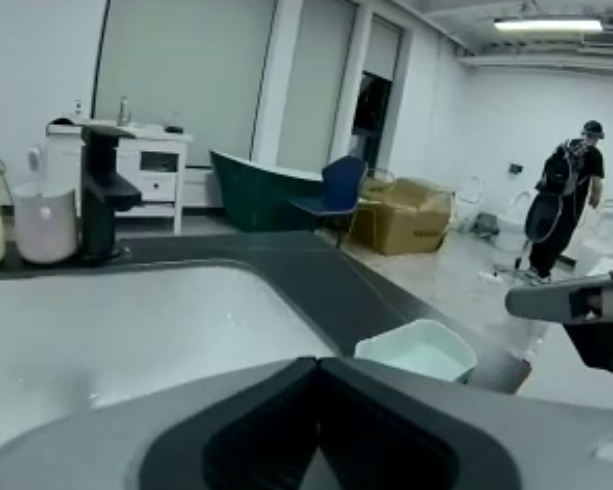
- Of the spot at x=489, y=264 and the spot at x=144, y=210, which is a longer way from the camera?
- The spot at x=489, y=264.
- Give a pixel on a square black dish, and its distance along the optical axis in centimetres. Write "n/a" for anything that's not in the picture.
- n/a
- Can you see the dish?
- Yes.
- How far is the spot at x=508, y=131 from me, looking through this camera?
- Around 385 centimetres.
